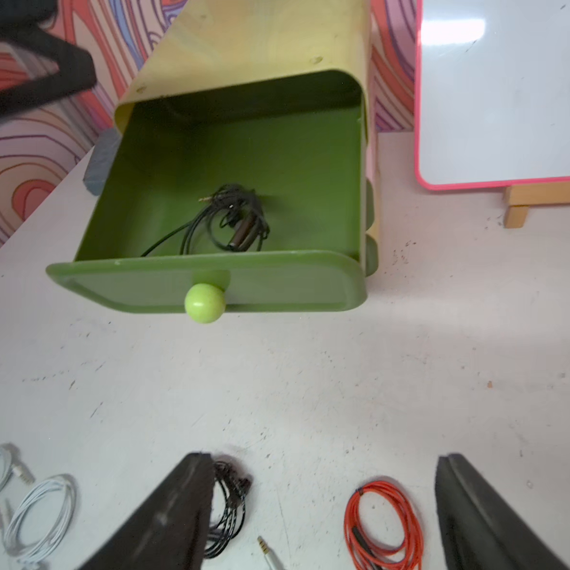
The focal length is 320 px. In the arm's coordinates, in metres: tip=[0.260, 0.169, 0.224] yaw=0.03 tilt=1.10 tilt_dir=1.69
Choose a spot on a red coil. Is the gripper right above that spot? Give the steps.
Red coil: pixel (383, 526)
Spot straight below the gripper: (375, 518)
Offset right in the picture ≈ 0.007 m
Offset up in the picture ≈ -0.005 m
Picture right, in the arm's axes = (cos(yaw), sin(yaw)) = (cos(0.03), sin(0.03)) = (1.000, 0.030)
Picture up, in the arm's axes = (-sin(yaw), cos(yaw)) = (-0.030, 1.000)
Move = offset right * picture right + offset up * picture up = 0.007 * (1.000, 0.030) + (-0.005) * (-0.030, 1.000) = (0.007, -0.005) m
New position = tip + move = (0.260, 0.169) + (0.007, -0.005) = (0.267, 0.164) m
Distance to move = sqrt(0.007^2 + (-0.005)^2) = 0.009 m
Lined up (within 0.02 m)? 0.009 < 0.02, so yes
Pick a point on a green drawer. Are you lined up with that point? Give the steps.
Green drawer: pixel (283, 292)
Spot straight below the gripper: (375, 518)
Offset right in the picture ≈ -0.040 m
Offset up in the picture ≈ 0.101 m
Picture right, in the arm's axes = (cos(yaw), sin(yaw)) = (cos(0.03), sin(0.03)) = (1.000, 0.030)
Picture up, in the arm's axes = (-sin(yaw), cos(yaw)) = (-0.030, 1.000)
Move = offset right * picture right + offset up * picture up = -0.040 * (1.000, 0.030) + 0.101 * (-0.030, 1.000) = (-0.043, 0.100) m
New position = tip + move = (0.260, 0.169) + (-0.043, 0.100) = (0.217, 0.269) m
Distance to move = sqrt((-0.043)^2 + 0.100^2) = 0.109 m
Lined up (within 0.02 m)? 0.109 >= 0.02, so no
